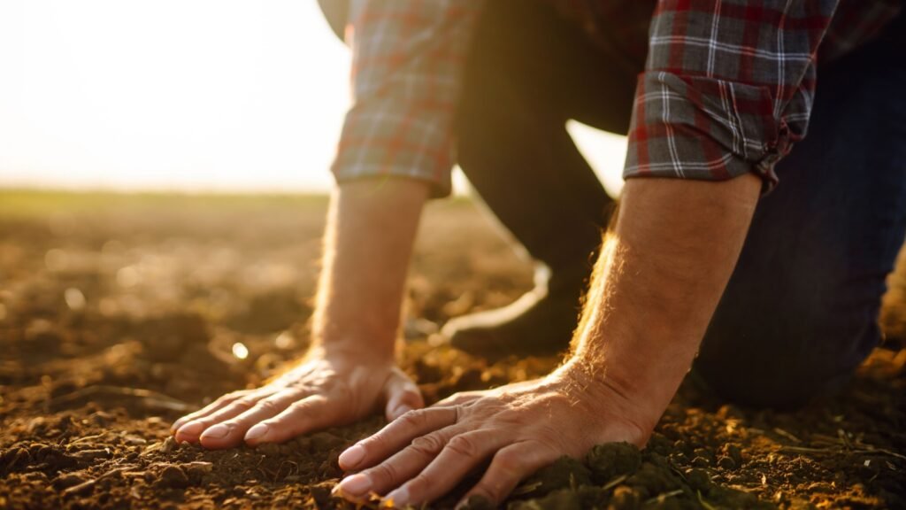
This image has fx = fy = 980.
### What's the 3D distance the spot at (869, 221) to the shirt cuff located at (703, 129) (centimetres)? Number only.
32.3

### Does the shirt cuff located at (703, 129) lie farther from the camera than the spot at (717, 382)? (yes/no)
no

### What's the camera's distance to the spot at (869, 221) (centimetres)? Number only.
87.0

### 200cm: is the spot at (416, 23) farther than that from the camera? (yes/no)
no

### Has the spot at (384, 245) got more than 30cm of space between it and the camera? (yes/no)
yes

